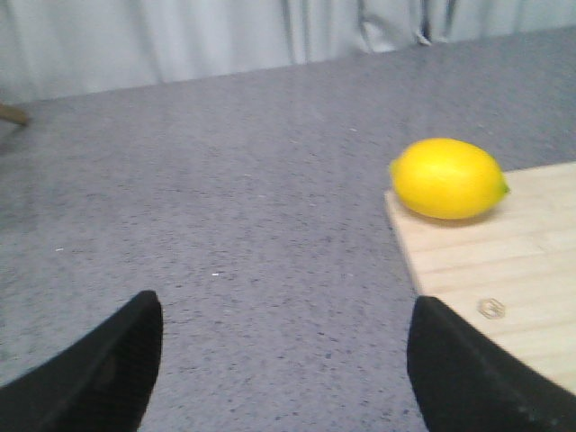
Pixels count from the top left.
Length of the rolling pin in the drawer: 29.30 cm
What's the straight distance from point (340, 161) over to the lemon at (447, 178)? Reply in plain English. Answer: ~15.7 cm
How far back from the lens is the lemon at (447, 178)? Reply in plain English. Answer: About 33.9 cm.
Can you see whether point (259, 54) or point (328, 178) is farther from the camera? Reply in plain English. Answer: The farther one is point (259, 54).
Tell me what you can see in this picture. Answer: A yellow lemon-shaped object sits on the corner of a light wooden board on a speckled grey surface, with my two dark gripper fingers at the bottom of the view.
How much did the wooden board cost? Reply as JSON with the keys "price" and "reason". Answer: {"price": null, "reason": "I can't tell what the board cost from a photo."}
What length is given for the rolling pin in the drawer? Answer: 29.30 cm
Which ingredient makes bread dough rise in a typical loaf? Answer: Yeast.
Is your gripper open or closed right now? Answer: It's open.
